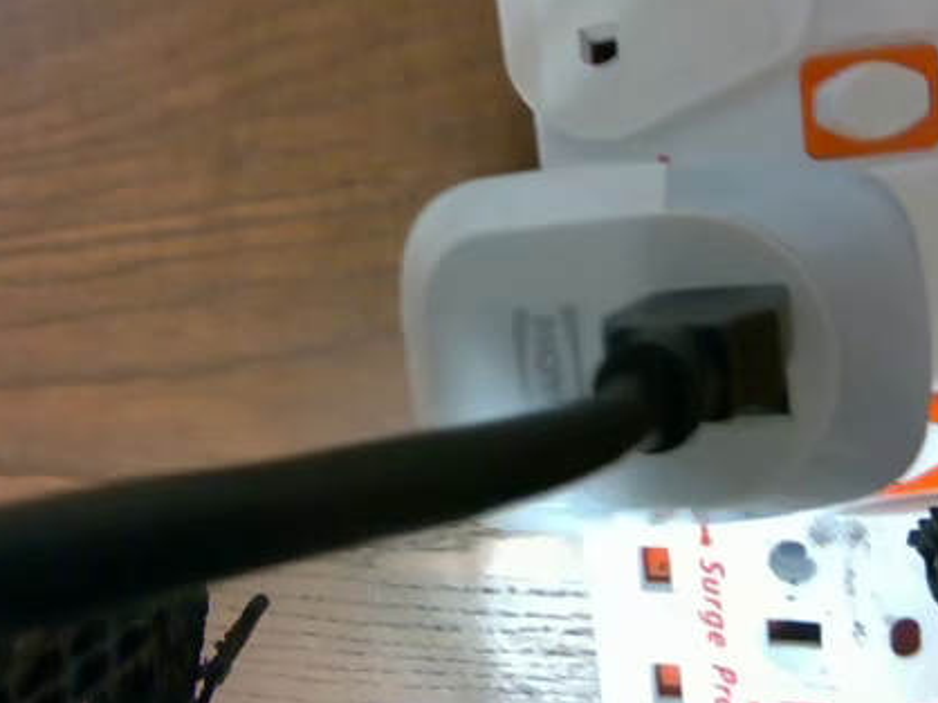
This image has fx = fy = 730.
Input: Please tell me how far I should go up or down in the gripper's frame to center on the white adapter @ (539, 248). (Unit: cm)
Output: Target offset 4.0 cm up.
